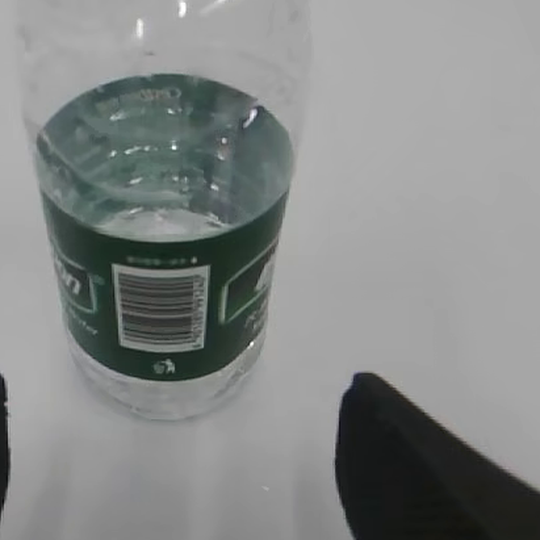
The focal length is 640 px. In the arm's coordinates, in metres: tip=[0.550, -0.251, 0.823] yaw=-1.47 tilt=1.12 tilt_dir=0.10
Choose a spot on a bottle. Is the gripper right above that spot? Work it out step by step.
Bottle: pixel (107, 55)
Spot straight below the gripper: (164, 519)
Offset right in the image ≈ -0.028 m
Offset up in the image ≈ 0.240 m
Image right, in the arm's axes = (cos(yaw), sin(yaw)) = (cos(-1.47), sin(-1.47)) = (0.101, -0.995)
Image up, in the arm's axes = (-sin(yaw), cos(yaw)) = (0.995, 0.101)
Move = offset right · image right + offset up · image up = -0.028 · (0.101, -0.995) + 0.240 · (0.995, 0.101) = (0.236, 0.052) m
Target = tip + move = (0.550, -0.251) + (0.236, 0.052) = (0.786, -0.199) m
Length of the move = √(0.236² + 0.052²) = 0.242 m
Lined up (within 0.02 m)? 0.242 ≥ 0.02, so no
